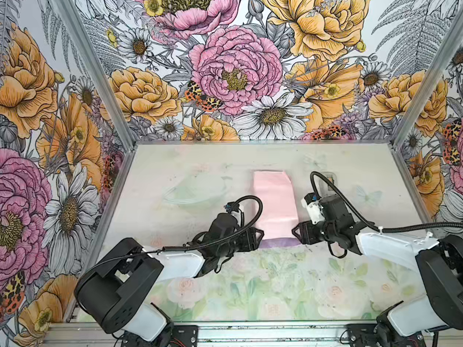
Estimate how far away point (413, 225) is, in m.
0.56
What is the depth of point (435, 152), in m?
1.03
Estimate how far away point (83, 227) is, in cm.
94.0
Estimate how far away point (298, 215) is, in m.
0.92
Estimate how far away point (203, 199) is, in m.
1.06
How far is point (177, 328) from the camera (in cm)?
76.3
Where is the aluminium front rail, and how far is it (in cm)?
(245, 343), 76.5 cm
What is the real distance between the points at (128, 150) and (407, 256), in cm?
116.4
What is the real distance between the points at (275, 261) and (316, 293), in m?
0.15
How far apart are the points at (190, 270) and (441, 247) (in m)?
0.50
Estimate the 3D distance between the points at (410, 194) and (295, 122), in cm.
53.8
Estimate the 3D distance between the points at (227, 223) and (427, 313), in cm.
45.8
